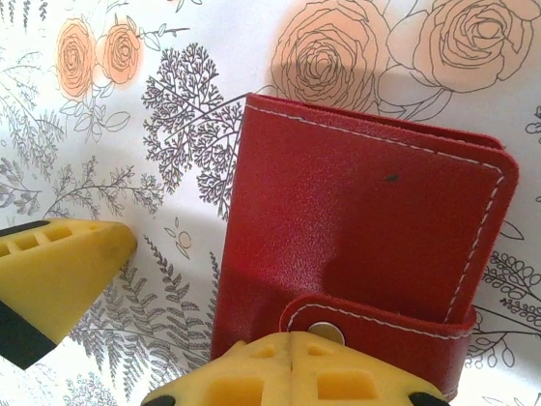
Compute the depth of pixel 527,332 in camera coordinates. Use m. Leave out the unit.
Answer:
0.09
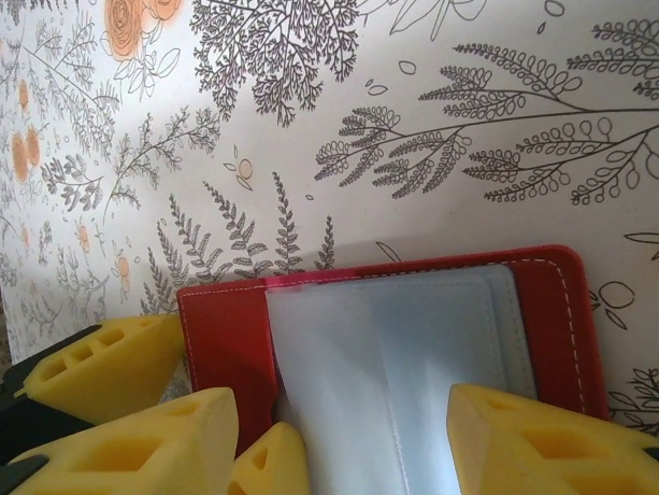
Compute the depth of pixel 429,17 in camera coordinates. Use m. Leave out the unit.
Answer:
0.10
